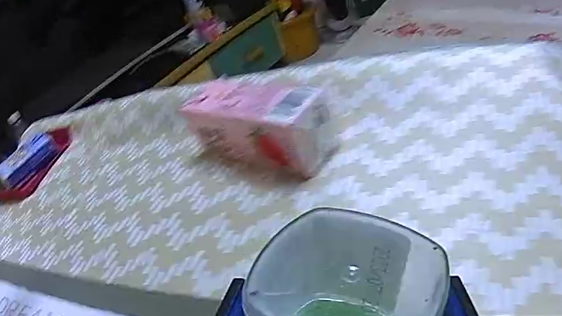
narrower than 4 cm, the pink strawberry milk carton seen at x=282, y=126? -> No.
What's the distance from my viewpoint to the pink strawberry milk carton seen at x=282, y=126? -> 28.4 cm.
